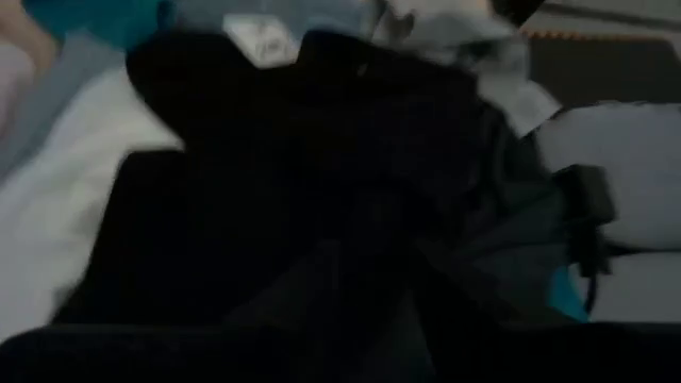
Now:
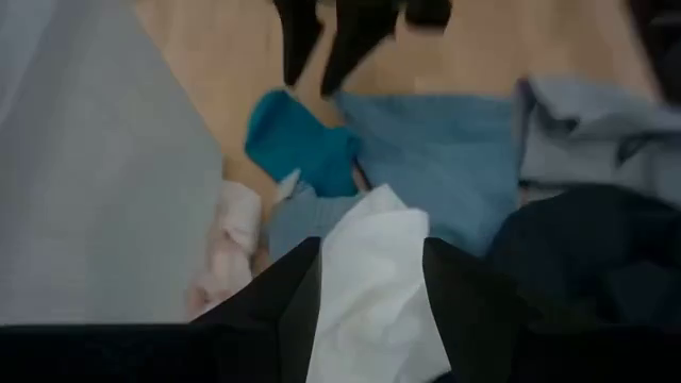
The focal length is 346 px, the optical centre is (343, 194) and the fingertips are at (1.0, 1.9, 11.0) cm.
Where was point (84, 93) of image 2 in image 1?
out of view
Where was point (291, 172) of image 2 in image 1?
[76, 27]
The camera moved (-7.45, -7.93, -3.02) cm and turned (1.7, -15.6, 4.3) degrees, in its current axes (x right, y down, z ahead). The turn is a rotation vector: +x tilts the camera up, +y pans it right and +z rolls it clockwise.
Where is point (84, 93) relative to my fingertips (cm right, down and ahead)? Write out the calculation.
Same point in image 1: out of view, so can't triangulate
Estimated depth ≈ 16.4 cm
Right of the camera ≈ -12.4 cm
Down from the camera ≈ -4.9 cm
Offset = (right, down, depth) − fingertips = (-12.4, -4.9, 16.4) − (1.0, 1.9, 11.0) = (-13.4, -6.8, 5.4) cm
If I closed now, would that point be between the fingertips? no
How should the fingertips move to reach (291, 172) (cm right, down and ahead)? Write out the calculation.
Same point in image 1: (76, 27)
Lens distortion: small
With the camera's turn undone = (76, 27) rotated by (-1.7, 15.6, -4.3) degrees = (196, 77)
Disparity in x = 196 − 291 = -95 px
Pixels from centre = 196 − 343 = -147 px
Depth = (focal length × move right − pixels from centre × move ahead) / disparity = (346 × (-7.45) − (-147) × (-3.02)) / (-95) = (-2577.7 − 443.94) / (-95) = -3021.64 / (-95) = 31.8 cm
Right of the camera = (x − centre x) × depth / focal length = (291 − 343) × 31.8 / 346 = -4.8 cm
Down from the camera = (y − centre y) × depth / focal length = (172 − 194) × 31.8 / 346 = -2.0 cm
Offset = (right, down, depth) − fingertips = (-4.8, -2.0, 31.8) − (1.0, 1.9, 11.0) = (-5.8, -3.9, 20.8) cm
If I closed now, would that point be between the fingertips? no
